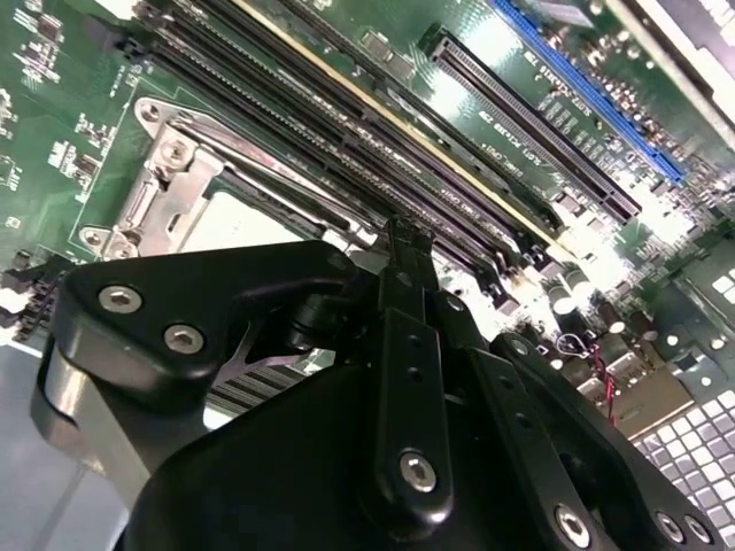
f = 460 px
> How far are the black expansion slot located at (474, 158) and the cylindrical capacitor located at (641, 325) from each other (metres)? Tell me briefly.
approx 0.104 metres
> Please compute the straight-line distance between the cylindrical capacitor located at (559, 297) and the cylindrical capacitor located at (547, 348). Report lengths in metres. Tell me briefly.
I'd say 0.025 metres.
